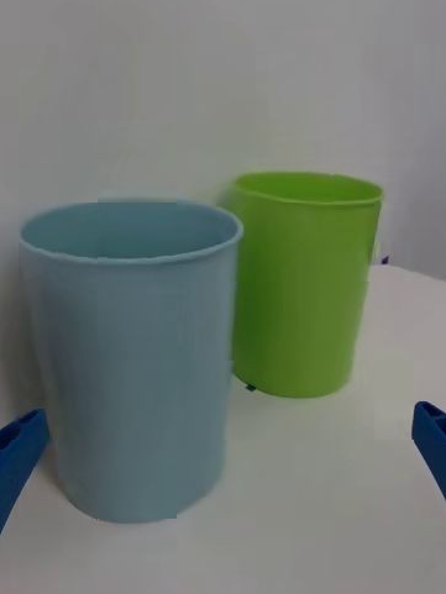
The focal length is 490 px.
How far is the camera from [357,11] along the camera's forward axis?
0.635 m

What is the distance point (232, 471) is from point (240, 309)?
6.87 inches

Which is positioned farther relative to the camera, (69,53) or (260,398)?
(260,398)

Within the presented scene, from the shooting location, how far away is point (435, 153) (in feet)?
3.282

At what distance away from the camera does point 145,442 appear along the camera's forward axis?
359mm

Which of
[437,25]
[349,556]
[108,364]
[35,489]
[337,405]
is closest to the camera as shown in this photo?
[108,364]

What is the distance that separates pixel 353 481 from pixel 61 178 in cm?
36.8

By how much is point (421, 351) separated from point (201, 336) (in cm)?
41.2

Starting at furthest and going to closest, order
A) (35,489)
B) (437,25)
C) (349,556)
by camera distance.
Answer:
(437,25)
(35,489)
(349,556)

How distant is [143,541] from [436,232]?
103.9 centimetres

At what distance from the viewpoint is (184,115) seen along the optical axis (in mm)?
484

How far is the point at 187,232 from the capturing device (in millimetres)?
432

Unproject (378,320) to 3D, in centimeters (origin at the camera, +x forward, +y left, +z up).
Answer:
(72.2, -23.3, -3.5)

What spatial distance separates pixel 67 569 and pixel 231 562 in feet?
0.388

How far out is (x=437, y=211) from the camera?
112.4cm

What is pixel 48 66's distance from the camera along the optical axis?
1.221 ft

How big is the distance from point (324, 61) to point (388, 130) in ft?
0.804

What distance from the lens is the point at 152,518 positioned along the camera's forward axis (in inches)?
15.35

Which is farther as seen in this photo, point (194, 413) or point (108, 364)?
point (194, 413)

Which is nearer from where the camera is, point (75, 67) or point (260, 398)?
point (75, 67)

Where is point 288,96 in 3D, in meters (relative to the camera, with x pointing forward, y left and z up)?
(0.589, -0.081, 0.247)

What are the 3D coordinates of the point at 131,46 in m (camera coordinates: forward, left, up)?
(0.417, 0.080, 0.219)

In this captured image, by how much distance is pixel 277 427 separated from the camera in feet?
1.635
